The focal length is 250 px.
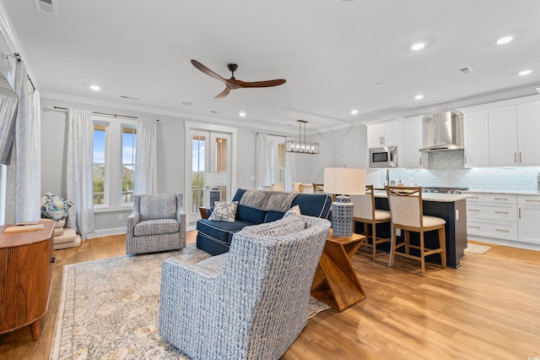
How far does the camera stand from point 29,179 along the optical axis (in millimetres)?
3188

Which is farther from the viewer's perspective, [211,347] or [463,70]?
[463,70]

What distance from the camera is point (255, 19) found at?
239 cm

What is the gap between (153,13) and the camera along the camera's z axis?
2301 mm

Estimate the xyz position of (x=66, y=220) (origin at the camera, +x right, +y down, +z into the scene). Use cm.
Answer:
(-366, 72, 452)

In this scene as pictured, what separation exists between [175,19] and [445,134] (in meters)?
5.00

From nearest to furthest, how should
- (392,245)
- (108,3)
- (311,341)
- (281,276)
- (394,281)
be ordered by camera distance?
(281,276) < (311,341) < (108,3) < (394,281) < (392,245)

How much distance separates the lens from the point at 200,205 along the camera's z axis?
609 centimetres

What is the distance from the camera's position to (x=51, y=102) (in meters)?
4.50

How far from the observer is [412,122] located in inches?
217

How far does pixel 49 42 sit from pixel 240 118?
4.04 meters

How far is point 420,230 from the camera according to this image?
307 centimetres

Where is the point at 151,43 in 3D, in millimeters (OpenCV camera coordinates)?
(-1326, -1524, 2818)

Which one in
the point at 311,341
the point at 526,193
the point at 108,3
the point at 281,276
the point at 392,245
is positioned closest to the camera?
the point at 281,276

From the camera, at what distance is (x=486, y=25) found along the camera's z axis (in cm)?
248

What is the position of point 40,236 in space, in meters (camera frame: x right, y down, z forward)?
(-1.78, 0.44, 1.96)

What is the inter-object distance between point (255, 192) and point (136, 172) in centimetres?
270

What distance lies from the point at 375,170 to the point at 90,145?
633 cm

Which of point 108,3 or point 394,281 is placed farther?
point 394,281

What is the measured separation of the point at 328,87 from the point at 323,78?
44cm

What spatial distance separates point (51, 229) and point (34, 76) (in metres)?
2.87

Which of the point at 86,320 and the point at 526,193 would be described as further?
the point at 526,193

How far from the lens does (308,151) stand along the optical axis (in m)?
6.15
